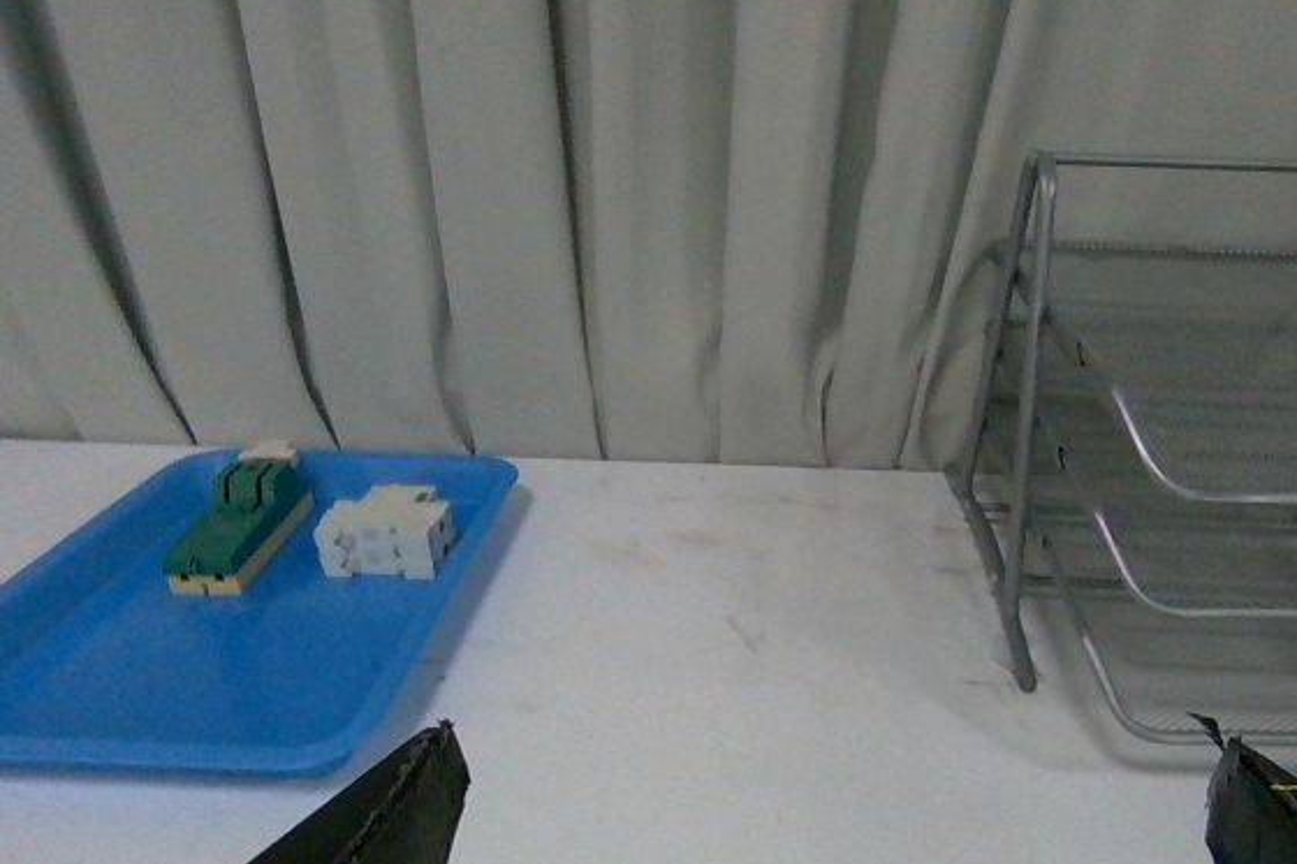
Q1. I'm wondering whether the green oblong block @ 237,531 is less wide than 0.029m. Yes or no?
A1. no

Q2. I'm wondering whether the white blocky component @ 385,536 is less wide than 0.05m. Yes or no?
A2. no

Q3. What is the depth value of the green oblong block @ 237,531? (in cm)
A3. 58.6

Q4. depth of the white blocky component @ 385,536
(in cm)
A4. 57.6

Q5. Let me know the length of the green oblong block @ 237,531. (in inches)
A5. 4.7

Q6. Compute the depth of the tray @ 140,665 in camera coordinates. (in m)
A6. 0.524

